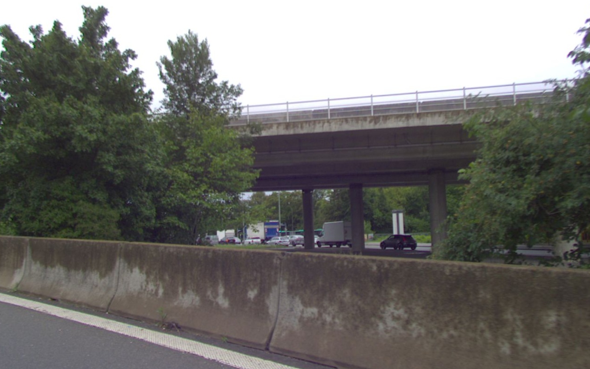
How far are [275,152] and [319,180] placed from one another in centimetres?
1540

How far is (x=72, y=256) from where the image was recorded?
7.32 m

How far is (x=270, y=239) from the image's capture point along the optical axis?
7293cm

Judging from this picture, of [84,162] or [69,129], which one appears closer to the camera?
[69,129]

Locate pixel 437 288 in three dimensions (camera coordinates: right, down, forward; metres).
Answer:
(5.33, 3.80, 17.74)

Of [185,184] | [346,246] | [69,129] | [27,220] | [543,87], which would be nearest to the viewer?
[543,87]

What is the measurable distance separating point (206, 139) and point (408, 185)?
28.5 m

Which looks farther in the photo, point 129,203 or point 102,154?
point 129,203

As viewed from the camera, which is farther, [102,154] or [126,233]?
[126,233]

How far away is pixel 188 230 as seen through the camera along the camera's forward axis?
53.3ft

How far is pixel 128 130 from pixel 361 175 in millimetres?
26553

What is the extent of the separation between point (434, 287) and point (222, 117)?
10.2m

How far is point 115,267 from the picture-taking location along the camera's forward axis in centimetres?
662

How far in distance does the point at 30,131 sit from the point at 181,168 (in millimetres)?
5248

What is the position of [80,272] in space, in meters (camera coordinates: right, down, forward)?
(-3.41, 1.36, 7.16)

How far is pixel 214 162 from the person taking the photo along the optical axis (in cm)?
1702

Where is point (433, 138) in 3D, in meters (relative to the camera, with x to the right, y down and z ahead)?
(7.82, -2.53, 27.15)

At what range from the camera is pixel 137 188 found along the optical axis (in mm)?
13152

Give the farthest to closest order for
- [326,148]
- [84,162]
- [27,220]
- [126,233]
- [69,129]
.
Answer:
[326,148] → [126,233] → [84,162] → [27,220] → [69,129]

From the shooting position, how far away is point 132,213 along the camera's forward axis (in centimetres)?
1332

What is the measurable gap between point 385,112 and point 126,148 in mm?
16085

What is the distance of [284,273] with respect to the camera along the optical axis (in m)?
29.5

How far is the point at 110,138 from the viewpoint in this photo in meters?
11.5
